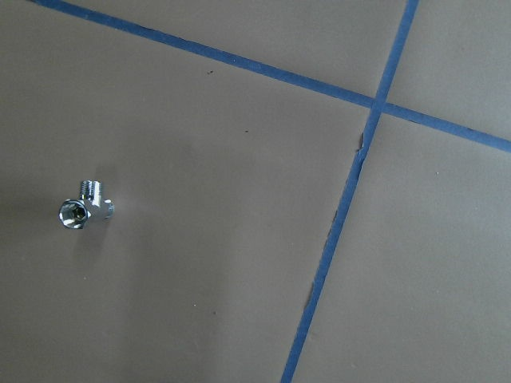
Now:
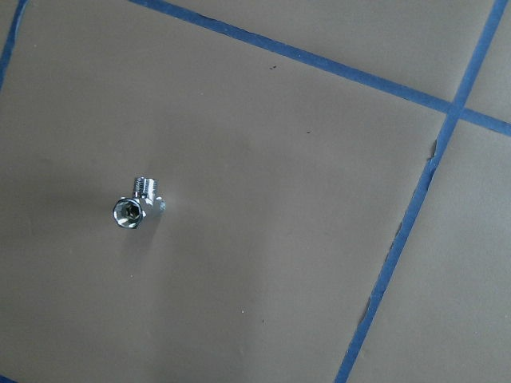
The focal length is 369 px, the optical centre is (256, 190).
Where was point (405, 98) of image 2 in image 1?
[332, 96]
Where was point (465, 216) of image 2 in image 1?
[394, 201]
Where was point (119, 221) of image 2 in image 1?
[64, 222]
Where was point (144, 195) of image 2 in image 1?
[91, 197]
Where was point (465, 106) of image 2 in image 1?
[387, 101]
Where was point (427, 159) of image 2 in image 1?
[356, 151]
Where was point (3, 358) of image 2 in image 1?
out of view
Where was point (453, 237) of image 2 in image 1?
[384, 221]
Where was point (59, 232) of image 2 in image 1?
[11, 240]
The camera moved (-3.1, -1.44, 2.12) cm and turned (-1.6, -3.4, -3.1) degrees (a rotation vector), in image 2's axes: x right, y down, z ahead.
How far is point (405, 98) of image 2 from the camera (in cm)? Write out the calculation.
Match in image 1: (332, 96)
Lens distortion: small
Corrected for the turn = (332, 96) rotated by (1.6, 3.4, 3.1) degrees = (361, 88)
Parallax in x = 361 - 405 = -44 px
Pixels from centre = 361 - 256 = 105 px
Depth = (focal length * move right - pixels from centre * move ahead) / parallax = (369 * (-3.1) - 105 * 2.12) / (-44) = (-1143.9 - 222.6) / (-44) = -1366.5 / (-44) = 31.1 cm
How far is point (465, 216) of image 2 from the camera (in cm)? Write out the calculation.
Match in image 1: (394, 201)
Lens distortion: small
Corrected for the turn = (394, 201) rotated by (1.6, 3.4, 3.1) degrees = (419, 199)
Parallax in x = 419 - 465 = -46 px
Pixels from centre = 419 - 256 = 163 px
Depth = (focal length * move right - pixels from centre * move ahead) / parallax = (369 * (-3.1) - 163 * 2.12) / (-46) = (-1143.9 - 345.56) / (-46) = -1489.46 / (-46) = 32.4 cm
